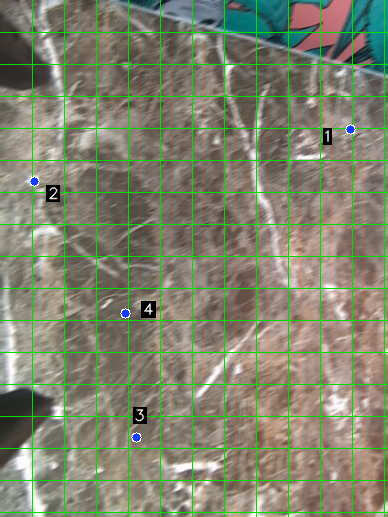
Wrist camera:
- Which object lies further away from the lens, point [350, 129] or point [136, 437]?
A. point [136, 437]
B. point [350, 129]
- B
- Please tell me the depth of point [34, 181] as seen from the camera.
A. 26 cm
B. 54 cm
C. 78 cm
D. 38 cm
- A
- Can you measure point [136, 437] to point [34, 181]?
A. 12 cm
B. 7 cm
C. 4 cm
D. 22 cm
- D
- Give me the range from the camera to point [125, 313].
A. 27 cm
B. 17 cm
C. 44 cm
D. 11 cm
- A
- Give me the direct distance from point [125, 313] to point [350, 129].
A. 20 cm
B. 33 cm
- B
